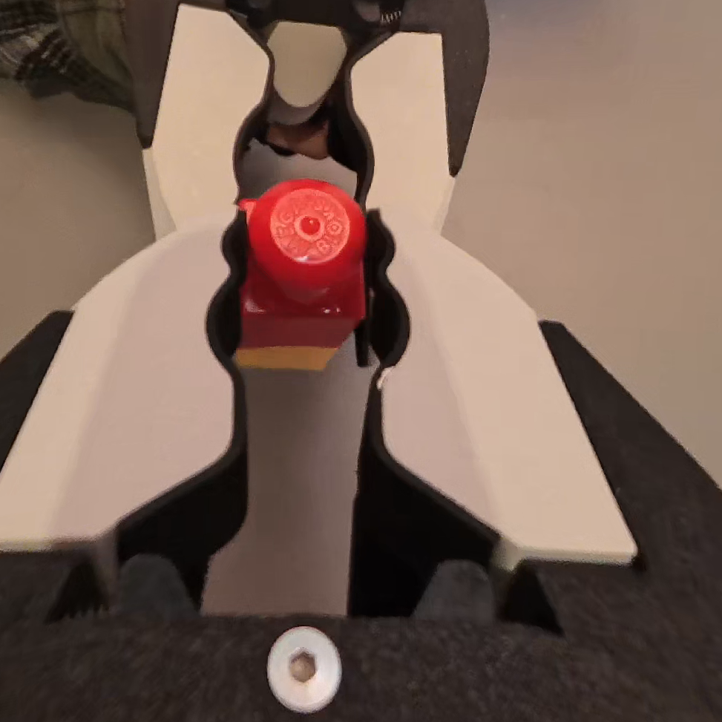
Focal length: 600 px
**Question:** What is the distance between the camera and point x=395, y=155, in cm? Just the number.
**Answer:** 15.3

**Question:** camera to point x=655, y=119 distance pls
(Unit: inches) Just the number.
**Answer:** 13.1

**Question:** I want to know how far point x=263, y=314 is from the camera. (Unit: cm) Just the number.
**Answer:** 14.1

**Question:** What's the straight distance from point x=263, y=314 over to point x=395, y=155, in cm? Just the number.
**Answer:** 5.6

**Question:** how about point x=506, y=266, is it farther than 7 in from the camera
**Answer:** yes

